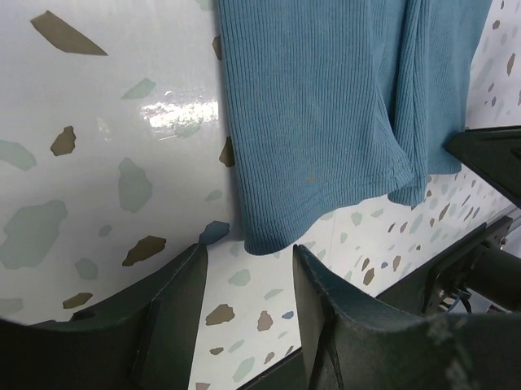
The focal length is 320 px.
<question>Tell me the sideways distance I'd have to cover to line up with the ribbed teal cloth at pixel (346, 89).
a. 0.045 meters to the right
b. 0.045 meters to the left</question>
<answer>a.</answer>
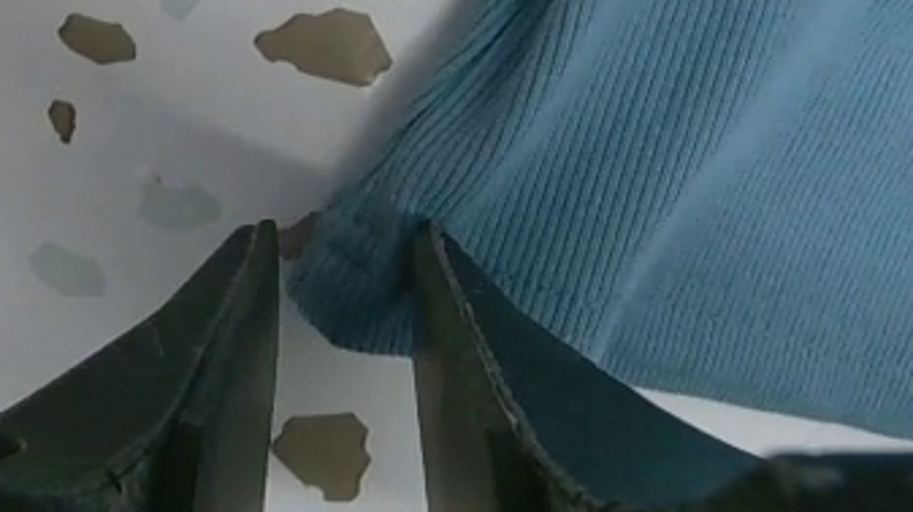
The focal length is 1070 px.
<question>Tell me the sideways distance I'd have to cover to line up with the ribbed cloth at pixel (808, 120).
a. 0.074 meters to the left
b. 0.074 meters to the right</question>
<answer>b.</answer>
